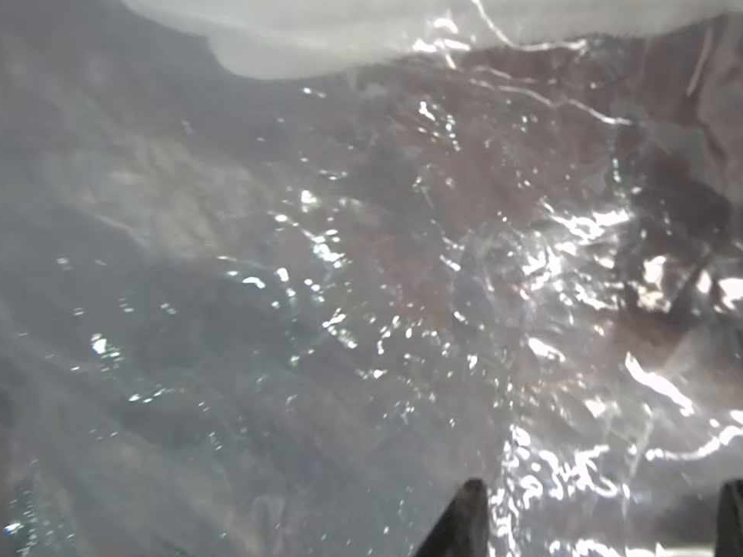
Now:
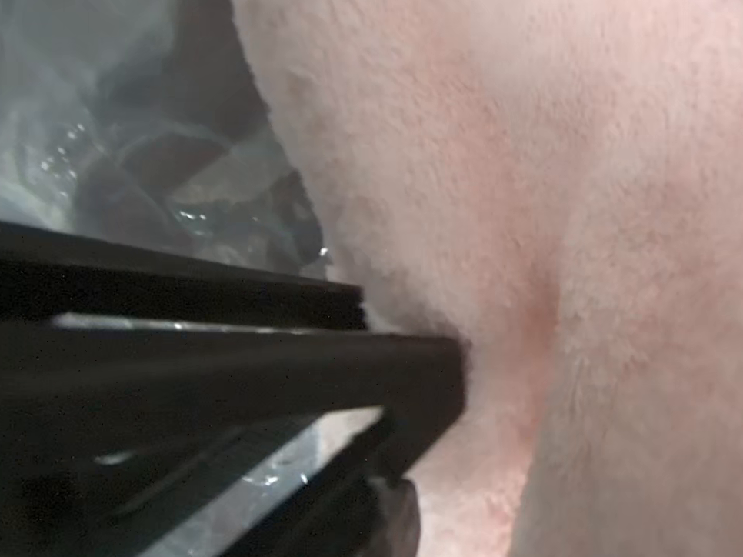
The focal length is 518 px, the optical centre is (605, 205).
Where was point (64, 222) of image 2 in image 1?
[2, 310]
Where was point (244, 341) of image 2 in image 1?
moved
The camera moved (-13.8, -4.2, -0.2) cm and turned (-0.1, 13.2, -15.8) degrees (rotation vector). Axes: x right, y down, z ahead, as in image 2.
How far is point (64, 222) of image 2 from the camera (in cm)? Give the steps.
Match in image 1: (2, 310)
Lens distortion: small
Corrected for the turn = (2, 310) rotated by (0.1, -13.2, 15.8) degrees = (-401, 93)
Disparity in x = -401 − 64 = -465 px
Pixels from centre = -401 − 605 = -1006 px
Depth = (focal length × move right − pixels from centre × move ahead) ÷ disparity = (518 × (-13.8) − (-1006) × (-0.2)) ÷ (-465) = (-7148.4 − 201.2) ÷ (-465) = -7349.6 ÷ (-465) = 15.8 cm
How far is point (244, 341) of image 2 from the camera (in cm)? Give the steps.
Match in image 1: it moved, so can't triangulate
Depth ≈ 7.6 cm
